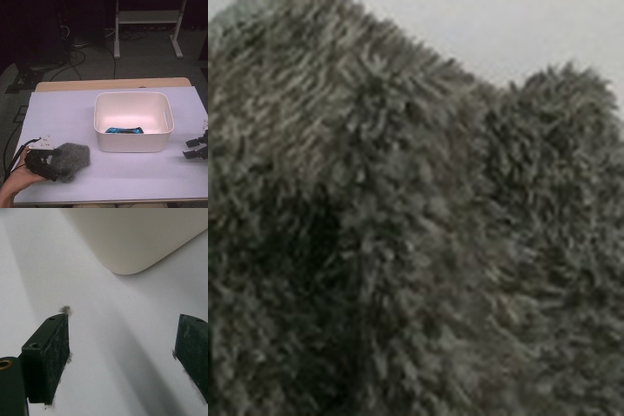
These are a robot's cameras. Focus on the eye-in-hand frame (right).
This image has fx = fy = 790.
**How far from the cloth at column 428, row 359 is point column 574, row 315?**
Approx. 3.6 centimeters

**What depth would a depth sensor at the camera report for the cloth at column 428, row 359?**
Approx. 10.0 centimeters

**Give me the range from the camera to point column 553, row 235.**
Approx. 13.6 centimeters

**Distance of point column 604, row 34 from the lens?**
Approx. 21.2 centimeters

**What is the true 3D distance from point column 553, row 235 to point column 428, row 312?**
Approx. 4.1 centimeters

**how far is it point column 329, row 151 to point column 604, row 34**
Approx. 9.1 centimeters

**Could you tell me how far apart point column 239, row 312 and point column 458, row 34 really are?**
Approx. 10.8 centimeters

